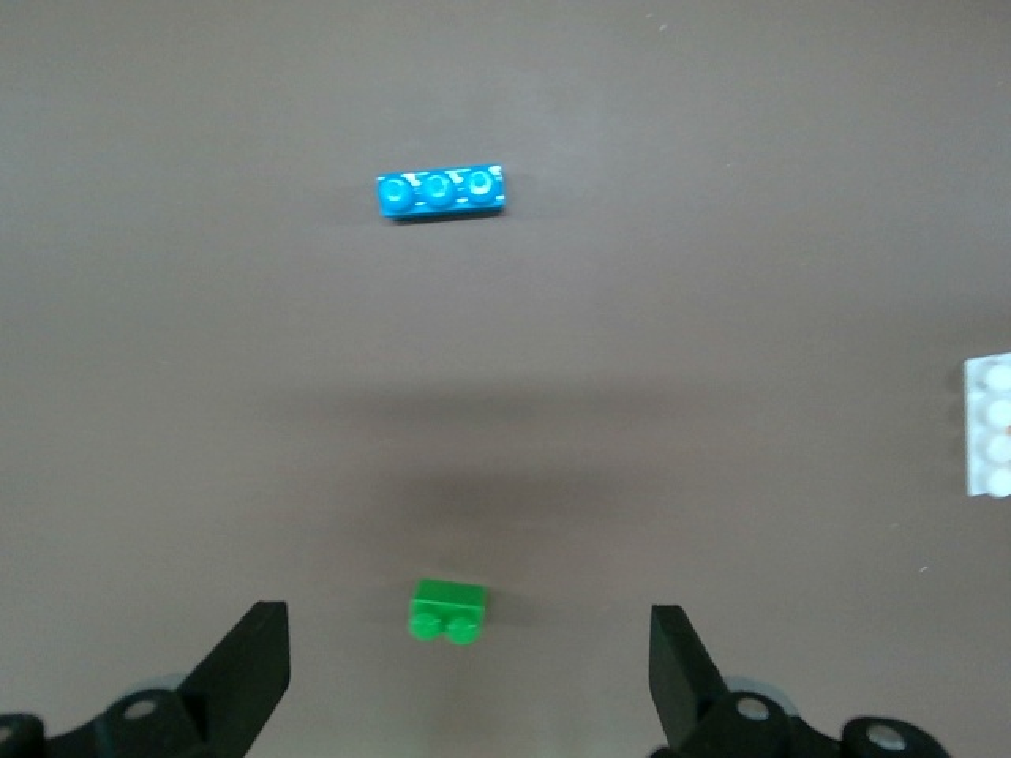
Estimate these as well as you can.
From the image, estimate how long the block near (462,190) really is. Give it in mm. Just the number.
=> 95
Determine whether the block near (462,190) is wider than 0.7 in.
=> yes
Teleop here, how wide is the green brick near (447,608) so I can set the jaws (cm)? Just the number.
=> 6.5
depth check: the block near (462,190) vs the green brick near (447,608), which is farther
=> green brick
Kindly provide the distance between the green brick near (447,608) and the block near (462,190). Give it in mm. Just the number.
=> 353
